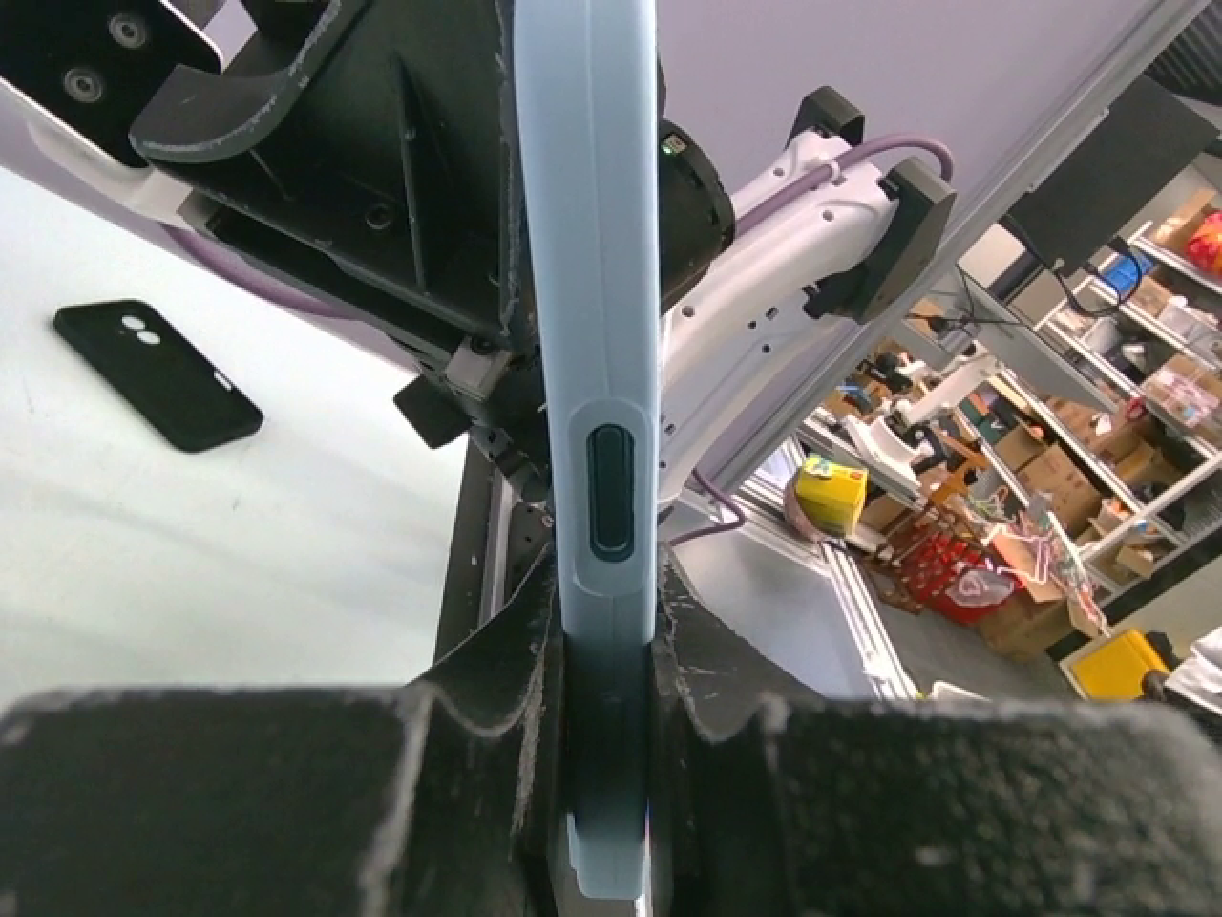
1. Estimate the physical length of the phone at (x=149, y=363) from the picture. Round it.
16 centimetres
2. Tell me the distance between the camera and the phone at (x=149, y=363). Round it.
56 centimetres
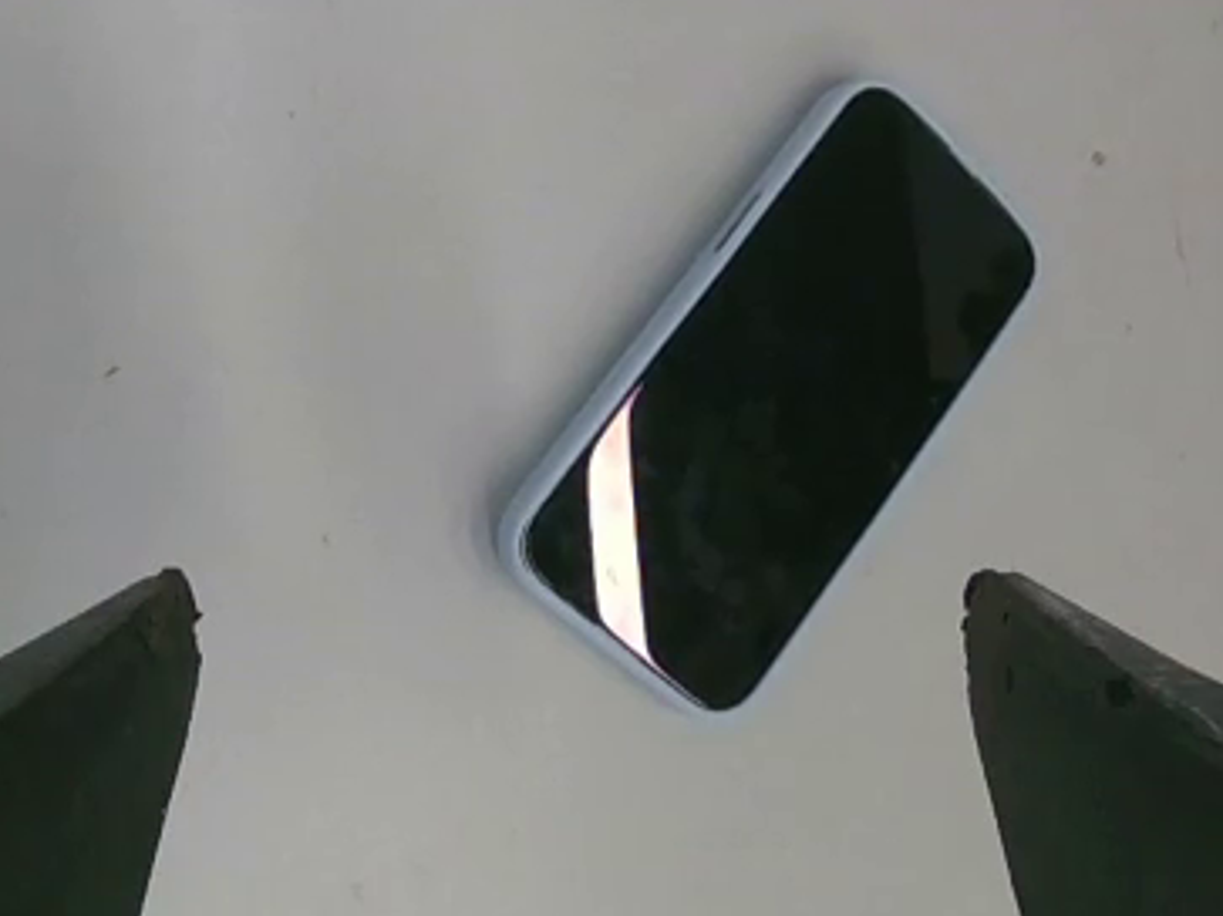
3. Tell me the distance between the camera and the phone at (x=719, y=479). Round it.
30 centimetres
